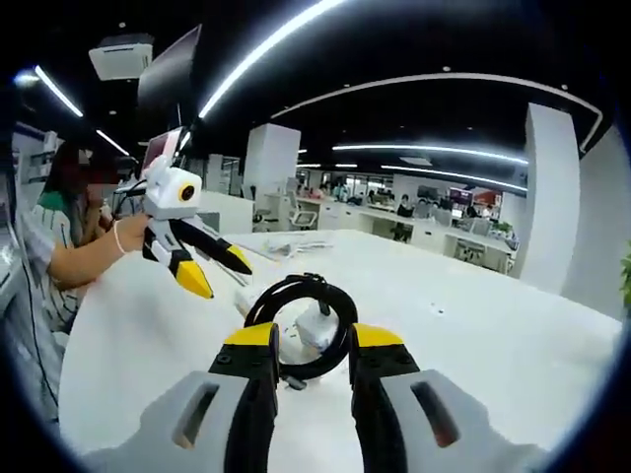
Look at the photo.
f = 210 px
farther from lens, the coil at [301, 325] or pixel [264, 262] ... pixel [264, 262]
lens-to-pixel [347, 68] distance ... 222 cm
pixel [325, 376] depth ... 20 cm
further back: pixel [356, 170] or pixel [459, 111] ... pixel [356, 170]
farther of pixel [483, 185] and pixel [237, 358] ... pixel [483, 185]
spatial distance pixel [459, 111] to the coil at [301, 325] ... 397 cm
